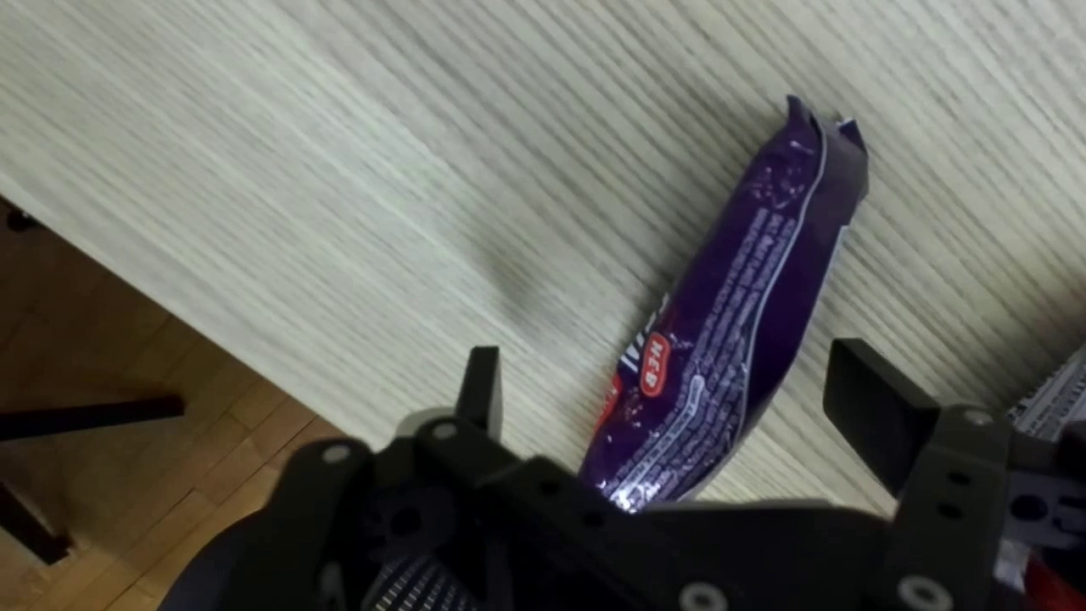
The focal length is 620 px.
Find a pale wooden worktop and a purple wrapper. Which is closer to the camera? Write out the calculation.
Pale wooden worktop: at (340, 212), depth ≈ 17.6 cm
Purple wrapper: at (730, 318), depth ≈ 14.6 cm
Depths: 14.6 < 17.6
Closer: purple wrapper
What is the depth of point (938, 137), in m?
0.15
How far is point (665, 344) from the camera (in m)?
0.16
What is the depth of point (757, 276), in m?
0.14
